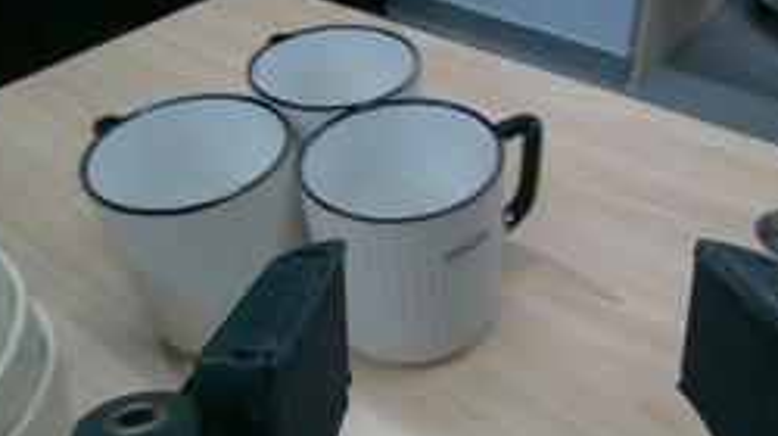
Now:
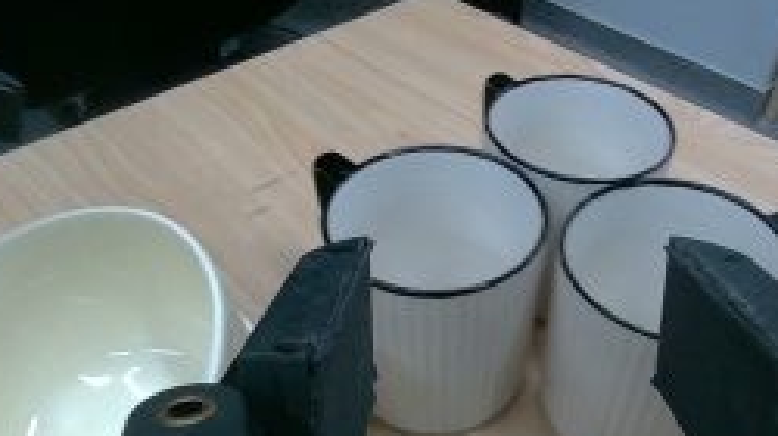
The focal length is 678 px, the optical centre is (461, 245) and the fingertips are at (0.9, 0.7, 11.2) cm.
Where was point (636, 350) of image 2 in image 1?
[374, 239]
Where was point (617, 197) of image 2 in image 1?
[358, 119]
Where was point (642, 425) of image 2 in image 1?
[411, 313]
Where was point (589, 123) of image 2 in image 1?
[346, 62]
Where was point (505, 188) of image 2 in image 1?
[258, 123]
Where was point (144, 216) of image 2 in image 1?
out of view
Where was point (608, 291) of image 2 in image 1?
[343, 193]
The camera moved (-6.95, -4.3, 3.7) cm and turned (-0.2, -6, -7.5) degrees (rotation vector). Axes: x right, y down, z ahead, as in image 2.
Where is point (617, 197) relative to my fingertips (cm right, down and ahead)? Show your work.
Match in image 1: (358, 119)
Lens distortion: small
With the camera's turn undone = (358, 119) rotated by (0.2, 6, 7.5) degrees = (447, 110)
Parallax in x = 447 - 617 = -170 px
Pixels from centre = 447 - 461 = -14 px
Depth = (focal length × move right - pixels from centre × move ahead) / parallax = (678 × (-6.95) - (-14) × 3.7) / (-170) = (-4712.1 - (-51.8)) / (-170) = -4660.3 / (-170) = 27.4 cm
Right of the camera = (x - centre x) × depth / focal length = (617 - 461) × 27.4 / 678 = 6.3 cm
Down from the camera = (y - centre y) × depth / focal length = (197 - 245) × 27.4 / 678 = -1.9 cm
Offset = (right, down, depth) - fingertips = (6.3, -1.9, 27.4) - (0.9, 0.7, 11.2) = (5.4, -2.6, 16.2) cm
Between the fingers? no
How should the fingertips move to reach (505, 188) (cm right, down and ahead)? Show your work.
Match in image 1: (258, 123)
Lens distortion: small
With the camera's turn undone = (258, 123) rotated by (0.2, 6, 7.5) degrees = (350, 103)
Parallax in x = 350 - 505 = -155 px
Pixels from centre = 350 - 461 = -111 px
Depth = (focal length × move right - pixels from centre × move ahead) / parallax = (678 × (-6.95) - (-111) × 3.7) / (-155) = (-4712.1 - (-410.7)) / (-155) = -4301.4 / (-155) = 27.8 cm
Right of the camera = (x - centre x) × depth / focal length = (505 - 461) × 27.8 / 678 = 1.8 cm
Down from the camera = (y - centre y) × depth / focal length = (188 - 245) × 27.8 / 678 = -2.3 cm
Offset = (right, down, depth) - fingertips = (1.8, -2.3, 27.8) - (0.9, 0.7, 11.2) = (0.9, -3.0, 16.6) cm
Between the fingers? no
